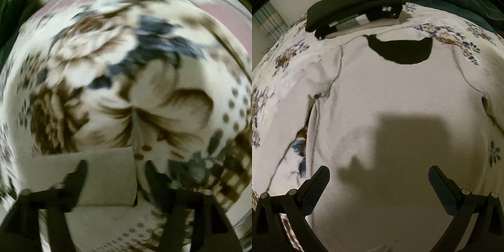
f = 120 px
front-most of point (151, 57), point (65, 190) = point (65, 190)
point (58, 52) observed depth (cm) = 13.3
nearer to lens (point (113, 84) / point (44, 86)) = point (113, 84)
